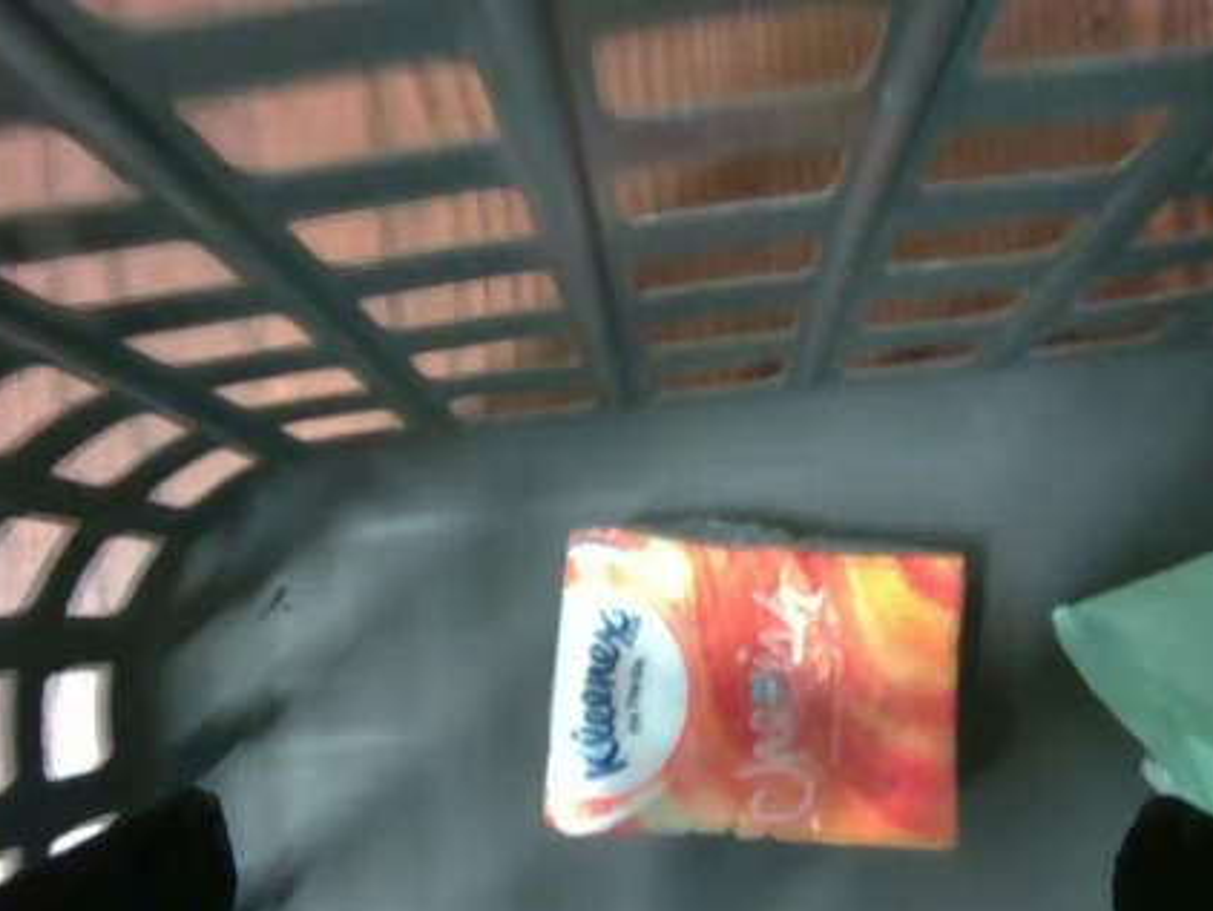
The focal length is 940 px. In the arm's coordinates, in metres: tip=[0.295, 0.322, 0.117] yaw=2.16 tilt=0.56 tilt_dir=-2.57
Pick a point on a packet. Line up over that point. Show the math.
Packet: pixel (754, 673)
Spot straight below the gripper: (659, 752)
Offset right in the picture ≈ 0.017 m
Offset up in the picture ≈ 0.014 m
Picture right, in the arm's axes = (cos(yaw), sin(yaw)) = (cos(2.16), sin(2.16)) = (-0.556, 0.831)
Picture up, in the arm's axes = (-sin(yaw), cos(yaw)) = (-0.831, -0.556)
Move = offset right * picture right + offset up * picture up = 0.017 * (-0.556, 0.831) + 0.014 * (-0.831, -0.556) = (-0.021, 0.006) m
New position = tip + move = (0.295, 0.322) + (-0.021, 0.006) = (0.274, 0.328) m
Distance to move = sqrt((-0.021)^2 + 0.006^2) = 0.022 m
Already lined up (within 0.02 m)? 0.022 >= 0.02, so no
